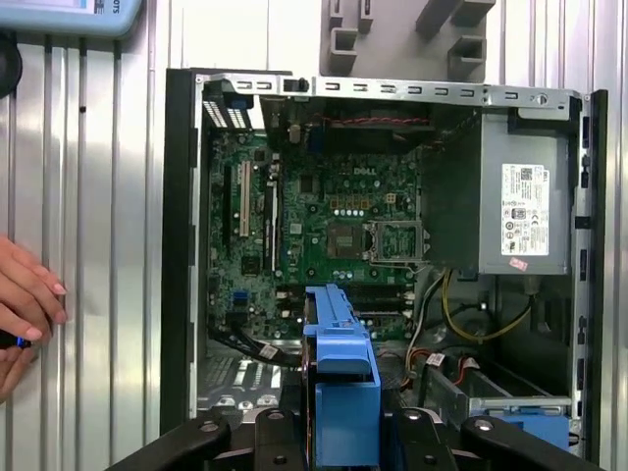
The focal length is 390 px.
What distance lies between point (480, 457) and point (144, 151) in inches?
18.47

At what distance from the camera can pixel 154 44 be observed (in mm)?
469

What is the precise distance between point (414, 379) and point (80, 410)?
39.8 centimetres

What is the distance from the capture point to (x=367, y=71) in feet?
1.566

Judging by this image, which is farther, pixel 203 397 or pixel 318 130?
pixel 318 130

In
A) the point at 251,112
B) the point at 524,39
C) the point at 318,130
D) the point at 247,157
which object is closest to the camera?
the point at 251,112

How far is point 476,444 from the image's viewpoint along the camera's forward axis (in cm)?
10.8

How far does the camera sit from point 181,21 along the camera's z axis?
471 millimetres

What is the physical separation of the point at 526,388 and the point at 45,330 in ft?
1.691

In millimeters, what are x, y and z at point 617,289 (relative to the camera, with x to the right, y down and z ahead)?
(401, 65, 504)

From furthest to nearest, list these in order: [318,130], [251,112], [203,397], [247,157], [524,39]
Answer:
[524,39] > [247,157] > [318,130] > [251,112] > [203,397]

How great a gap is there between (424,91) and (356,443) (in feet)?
0.892

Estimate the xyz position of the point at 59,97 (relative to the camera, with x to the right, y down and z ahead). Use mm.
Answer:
(-302, -171, 462)

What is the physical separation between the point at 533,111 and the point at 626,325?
368 mm

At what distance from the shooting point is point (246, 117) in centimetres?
40.9

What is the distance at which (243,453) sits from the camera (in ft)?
0.339

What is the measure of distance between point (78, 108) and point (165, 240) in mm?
286

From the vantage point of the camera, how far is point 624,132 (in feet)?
1.656

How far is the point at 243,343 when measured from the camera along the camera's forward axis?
0.404m

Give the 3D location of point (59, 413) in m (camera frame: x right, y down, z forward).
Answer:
(-0.302, 0.208, 0.461)

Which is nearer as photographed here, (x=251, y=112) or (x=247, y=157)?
(x=251, y=112)

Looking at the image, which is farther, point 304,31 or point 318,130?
point 304,31

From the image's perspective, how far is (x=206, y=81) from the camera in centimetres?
30.5
